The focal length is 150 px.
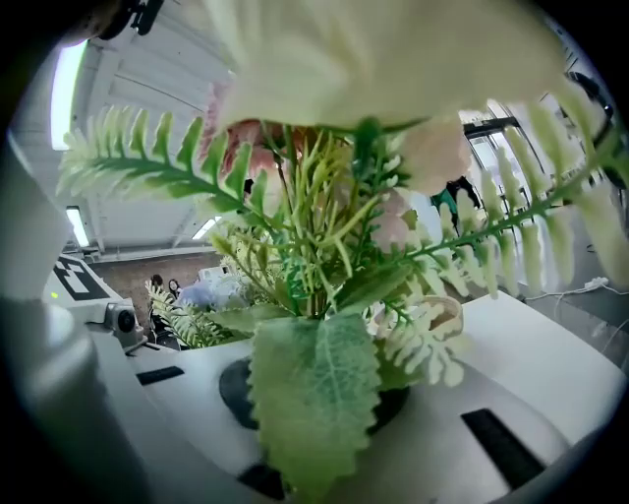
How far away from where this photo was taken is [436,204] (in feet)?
7.824

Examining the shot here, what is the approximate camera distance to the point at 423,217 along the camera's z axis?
2327mm
